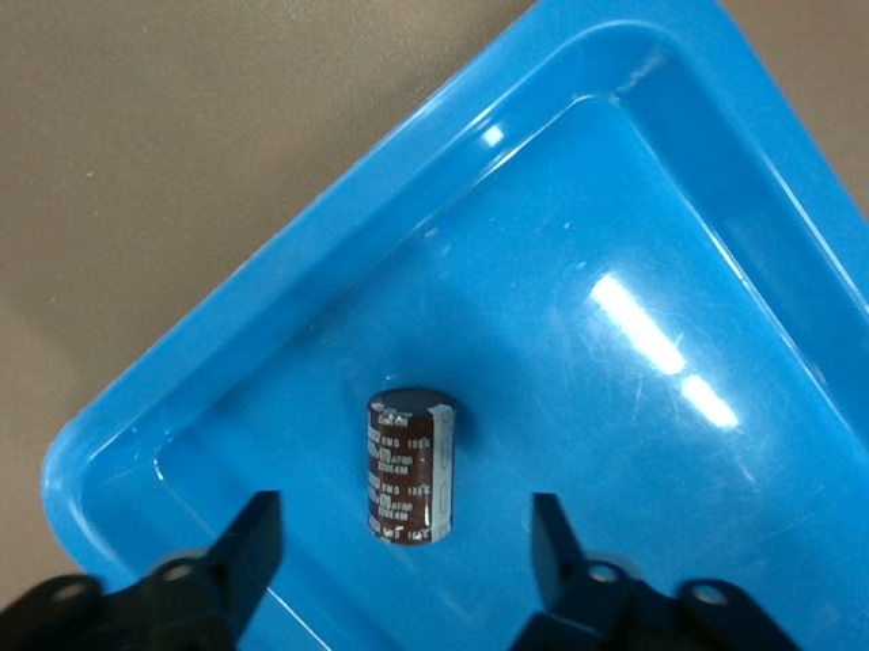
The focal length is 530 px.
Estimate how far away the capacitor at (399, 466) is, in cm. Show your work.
Real size ≈ 2.7 cm
Edges: (368, 466), (453, 468)
Apparent size = √((453 − 368)² + (468 − 466)²) = 85 px
Depth = focal length × real size ÷ apparent size = 530 × 2.7 ÷ 85 = 16.8 cm
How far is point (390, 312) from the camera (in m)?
0.18
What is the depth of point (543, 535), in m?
0.14
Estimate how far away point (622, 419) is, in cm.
18.6
